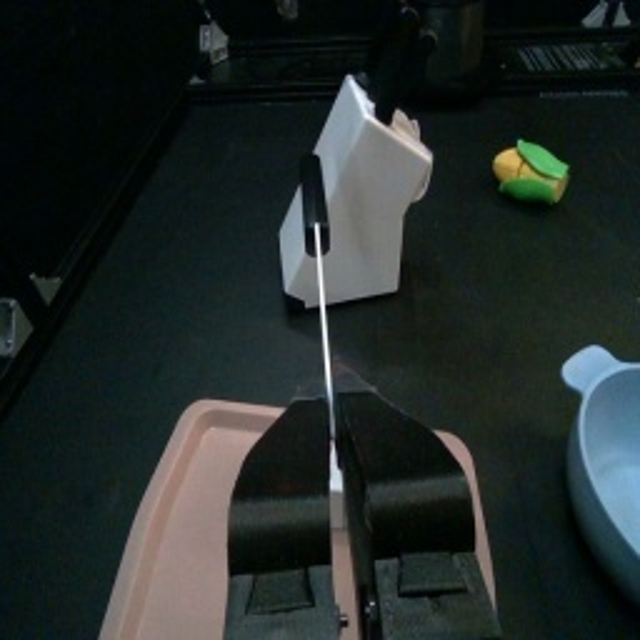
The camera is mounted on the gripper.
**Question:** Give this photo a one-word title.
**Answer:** Gripping

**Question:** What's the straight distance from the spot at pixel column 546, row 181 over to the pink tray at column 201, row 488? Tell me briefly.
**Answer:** That's roughly 0.399 meters.

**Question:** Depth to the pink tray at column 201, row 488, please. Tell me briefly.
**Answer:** It's about 0.271 meters away.

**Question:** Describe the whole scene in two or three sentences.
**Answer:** A black two-fingered gripper holds a thin, pale implement with a black handle above a pink tray on a dark surface. A white angled block stands beyond it, with a yellow and green toy that looks like corn to its right. Part of a light blue bowl is visible at the right edge.

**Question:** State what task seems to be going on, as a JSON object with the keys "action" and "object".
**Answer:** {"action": "holding or moving", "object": "thin implement with a black handle"}

